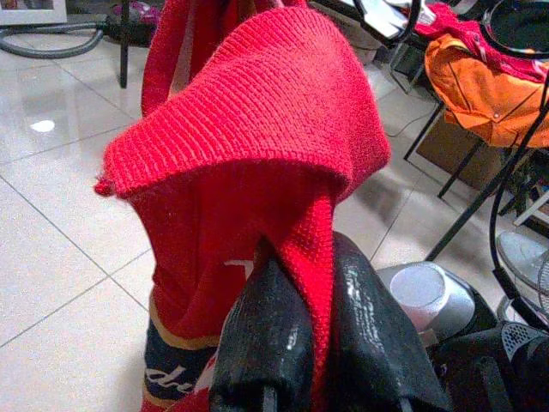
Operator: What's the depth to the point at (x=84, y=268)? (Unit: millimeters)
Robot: 870 millimeters
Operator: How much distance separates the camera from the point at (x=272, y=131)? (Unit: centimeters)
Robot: 6 centimeters
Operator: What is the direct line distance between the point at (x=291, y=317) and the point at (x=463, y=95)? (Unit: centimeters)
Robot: 107 centimeters
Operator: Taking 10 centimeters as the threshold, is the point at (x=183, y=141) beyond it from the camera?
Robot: no
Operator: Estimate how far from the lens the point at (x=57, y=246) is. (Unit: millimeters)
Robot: 889 millimeters
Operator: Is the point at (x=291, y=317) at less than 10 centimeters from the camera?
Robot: yes
